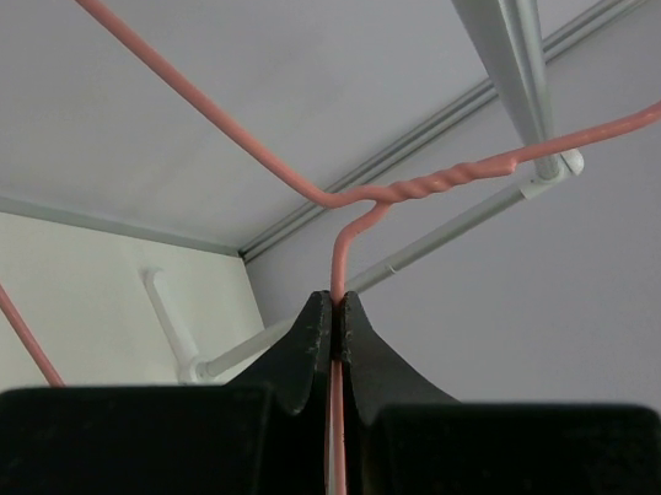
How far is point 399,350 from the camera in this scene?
0.872 metres

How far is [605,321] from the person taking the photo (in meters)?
0.717

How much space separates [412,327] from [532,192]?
0.436 m

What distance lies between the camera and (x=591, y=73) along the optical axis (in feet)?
2.550

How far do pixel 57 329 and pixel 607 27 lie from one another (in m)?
0.945

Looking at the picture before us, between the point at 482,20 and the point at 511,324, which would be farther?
the point at 511,324

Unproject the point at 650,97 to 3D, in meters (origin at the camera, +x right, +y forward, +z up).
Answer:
(0.494, 0.729, 0.231)

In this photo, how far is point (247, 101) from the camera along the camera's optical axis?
0.671m

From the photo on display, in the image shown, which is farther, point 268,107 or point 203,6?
point 268,107

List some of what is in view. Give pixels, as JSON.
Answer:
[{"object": "wire", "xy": [423, 184]}]

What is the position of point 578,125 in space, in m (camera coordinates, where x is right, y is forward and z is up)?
(0.404, 0.775, 0.198)

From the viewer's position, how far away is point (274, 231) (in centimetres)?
103.7

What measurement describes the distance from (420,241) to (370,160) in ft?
1.367

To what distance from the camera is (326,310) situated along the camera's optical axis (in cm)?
12.4

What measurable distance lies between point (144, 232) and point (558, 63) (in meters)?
0.770

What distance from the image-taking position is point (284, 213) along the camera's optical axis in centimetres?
100.2

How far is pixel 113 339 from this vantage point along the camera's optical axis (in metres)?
0.675
